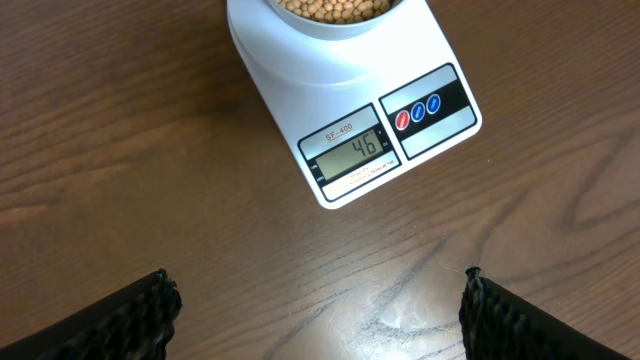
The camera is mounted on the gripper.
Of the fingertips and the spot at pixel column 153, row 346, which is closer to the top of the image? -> the fingertips
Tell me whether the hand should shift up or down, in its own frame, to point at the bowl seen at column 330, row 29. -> up
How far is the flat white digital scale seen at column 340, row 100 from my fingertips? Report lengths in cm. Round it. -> 19 cm
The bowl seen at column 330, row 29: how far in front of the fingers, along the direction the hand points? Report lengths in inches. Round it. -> 6 in
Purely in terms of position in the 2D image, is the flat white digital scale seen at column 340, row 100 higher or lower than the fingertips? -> higher
